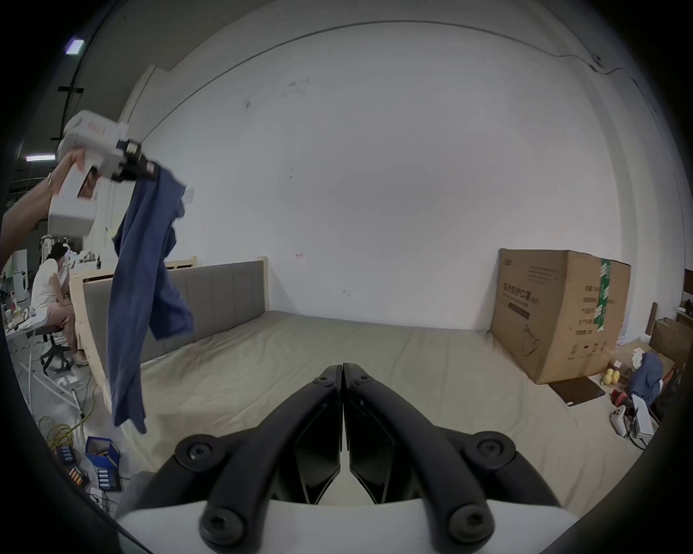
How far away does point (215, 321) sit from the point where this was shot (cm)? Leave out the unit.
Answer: 93.8
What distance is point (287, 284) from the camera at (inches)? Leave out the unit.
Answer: 54.6
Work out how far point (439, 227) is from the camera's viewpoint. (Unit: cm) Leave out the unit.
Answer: 107.8
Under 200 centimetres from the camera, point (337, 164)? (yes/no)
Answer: yes
